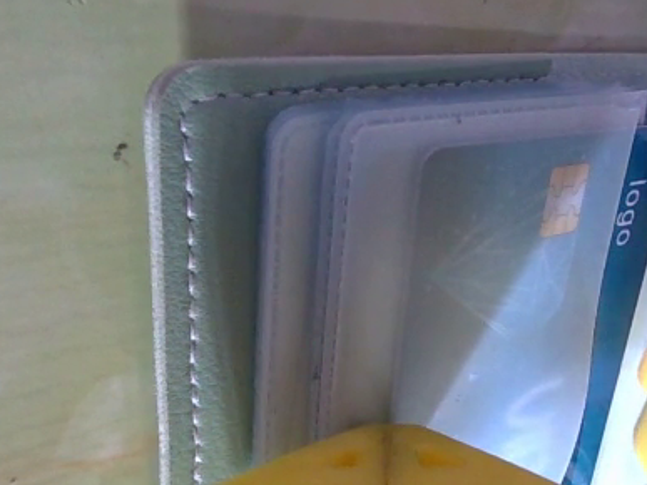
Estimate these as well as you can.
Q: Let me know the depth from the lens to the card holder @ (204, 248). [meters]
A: I'd say 0.075 m.
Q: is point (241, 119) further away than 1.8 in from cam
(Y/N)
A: Y
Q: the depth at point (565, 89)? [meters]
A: It's roughly 0.092 m from the lens.
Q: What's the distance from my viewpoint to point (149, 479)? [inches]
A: The camera is 3.5 in from point (149, 479).
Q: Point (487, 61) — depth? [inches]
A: Approximately 3.5 in.
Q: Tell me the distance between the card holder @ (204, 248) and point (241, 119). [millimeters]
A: Just about 15 mm.
